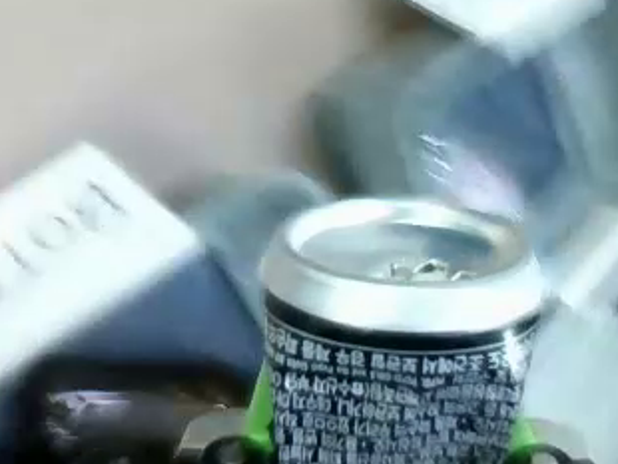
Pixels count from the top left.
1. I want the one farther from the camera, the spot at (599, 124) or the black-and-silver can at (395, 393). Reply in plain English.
Of the spot at (599, 124) and the black-and-silver can at (395, 393), the one with the larger depth is the spot at (599, 124).
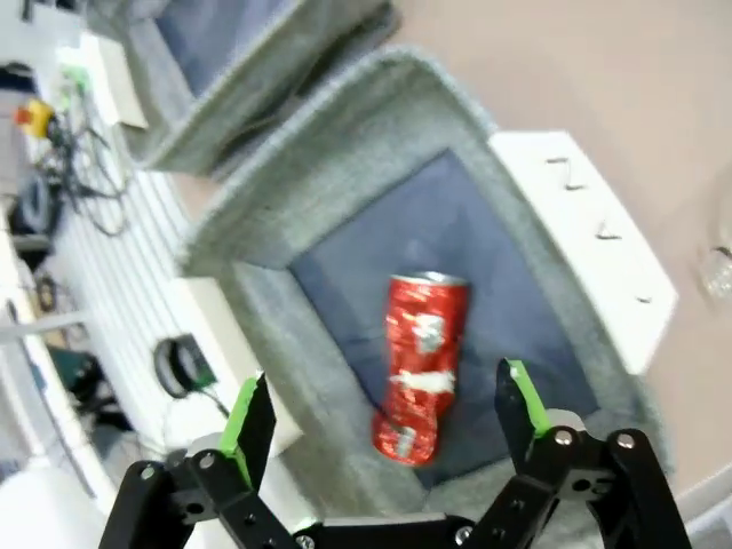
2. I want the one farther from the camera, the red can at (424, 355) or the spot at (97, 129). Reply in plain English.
Of the red can at (424, 355) and the spot at (97, 129), the one with the larger depth is the spot at (97, 129).
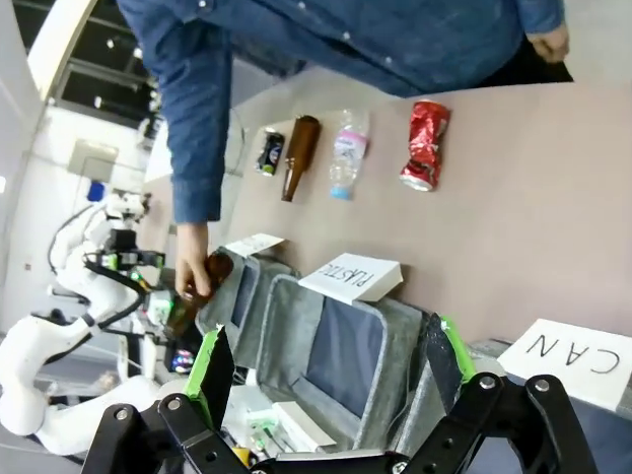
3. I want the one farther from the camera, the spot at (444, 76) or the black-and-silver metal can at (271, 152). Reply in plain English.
Of the spot at (444, 76) and the black-and-silver metal can at (271, 152), the one with the larger depth is the black-and-silver metal can at (271, 152).
